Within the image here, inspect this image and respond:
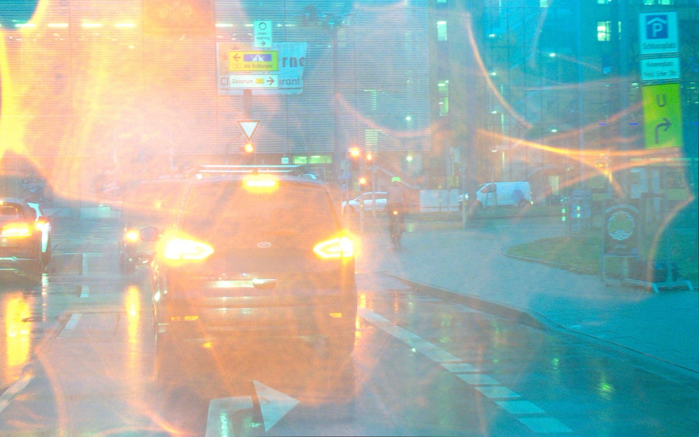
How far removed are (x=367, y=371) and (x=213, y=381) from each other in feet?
4.32

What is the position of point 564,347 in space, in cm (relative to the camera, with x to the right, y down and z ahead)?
(298, 182, 1705)

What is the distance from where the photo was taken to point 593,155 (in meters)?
17.2

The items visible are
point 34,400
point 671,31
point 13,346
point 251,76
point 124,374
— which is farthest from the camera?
point 251,76

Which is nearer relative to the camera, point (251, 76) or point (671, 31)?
point (671, 31)

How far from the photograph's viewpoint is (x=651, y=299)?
16984 millimetres

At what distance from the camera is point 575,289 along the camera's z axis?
17.2 meters

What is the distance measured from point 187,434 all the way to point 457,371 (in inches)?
95.7

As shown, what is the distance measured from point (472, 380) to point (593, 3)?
8.04 metres

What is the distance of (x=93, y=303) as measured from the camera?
10522 mm

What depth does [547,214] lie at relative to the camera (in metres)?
17.3

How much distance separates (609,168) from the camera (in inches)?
674

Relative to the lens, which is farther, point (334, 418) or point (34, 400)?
point (334, 418)

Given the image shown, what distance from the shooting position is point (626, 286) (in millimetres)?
17090

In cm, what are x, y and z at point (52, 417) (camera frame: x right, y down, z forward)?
(-212, 146, 898)

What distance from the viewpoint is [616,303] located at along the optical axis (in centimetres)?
1706

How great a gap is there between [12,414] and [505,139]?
32.0 ft

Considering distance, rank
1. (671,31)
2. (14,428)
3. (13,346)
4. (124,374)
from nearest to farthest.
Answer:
(14,428), (124,374), (671,31), (13,346)

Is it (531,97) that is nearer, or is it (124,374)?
(124,374)

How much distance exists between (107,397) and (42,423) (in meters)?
1.57

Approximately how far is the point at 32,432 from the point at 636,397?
41.5 ft

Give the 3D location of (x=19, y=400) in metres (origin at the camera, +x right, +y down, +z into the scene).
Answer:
(-2.51, 1.42, 9.56)

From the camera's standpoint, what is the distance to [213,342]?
10594 millimetres
